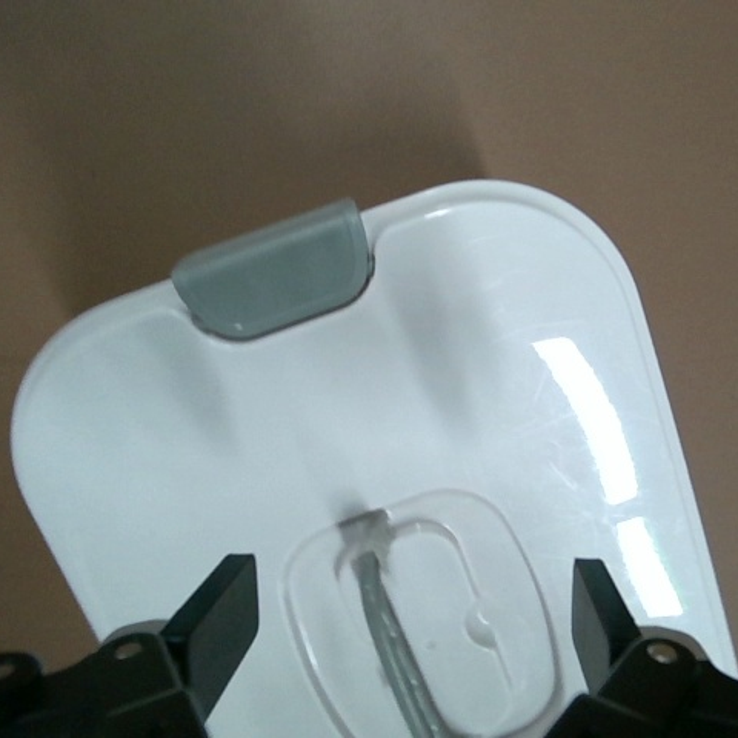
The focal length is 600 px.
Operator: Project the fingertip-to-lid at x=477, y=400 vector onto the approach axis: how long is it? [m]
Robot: 0.072 meters
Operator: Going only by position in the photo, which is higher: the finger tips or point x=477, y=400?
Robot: point x=477, y=400
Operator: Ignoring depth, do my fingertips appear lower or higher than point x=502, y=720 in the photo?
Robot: higher
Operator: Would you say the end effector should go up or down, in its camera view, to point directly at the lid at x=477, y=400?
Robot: up
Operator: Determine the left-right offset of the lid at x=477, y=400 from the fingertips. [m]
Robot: 0.019 meters to the right
